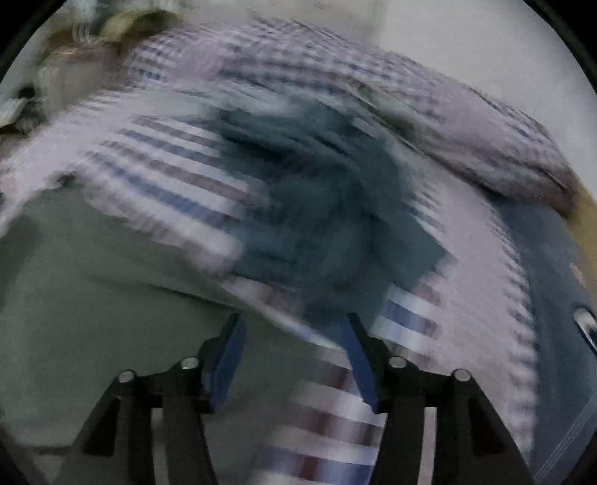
| measured depth of pixel (482, 208) | 492 mm |
| front-most of pixel (352, 277), pixel (117, 311) | pixel (117, 311) |
| farthest of pixel (121, 289) and pixel (111, 352) | pixel (121, 289) |
